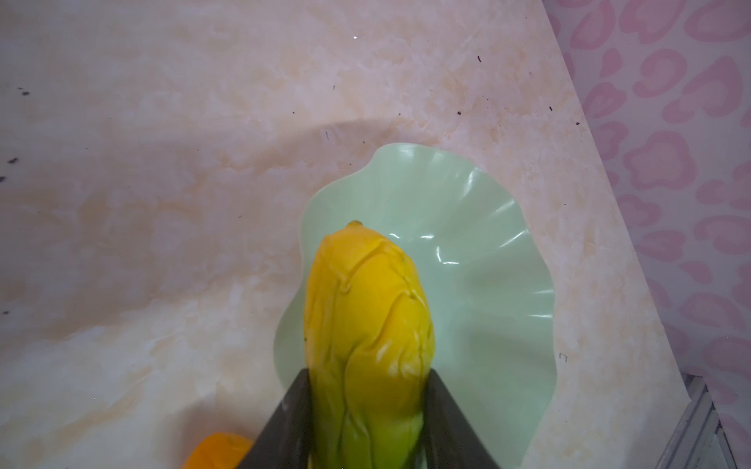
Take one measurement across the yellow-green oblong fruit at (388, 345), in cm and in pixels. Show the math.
Actual size ≈ 4.3 cm
Edge pixels: (305, 345), (434, 345)
Size in pixels = 434 − 305 = 129 px
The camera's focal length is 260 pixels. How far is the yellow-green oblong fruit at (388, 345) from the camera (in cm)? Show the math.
Distance = focal length × actual size / size in pixels = 260 × 4.3 / 129 = 8.7 cm
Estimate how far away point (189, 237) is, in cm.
18.1
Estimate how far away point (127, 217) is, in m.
0.17
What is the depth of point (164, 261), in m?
0.17
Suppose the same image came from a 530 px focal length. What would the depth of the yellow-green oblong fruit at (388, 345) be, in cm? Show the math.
Distance = focal length × actual size / size in pixels = 530 × 4.3 / 129 = 17.7 cm
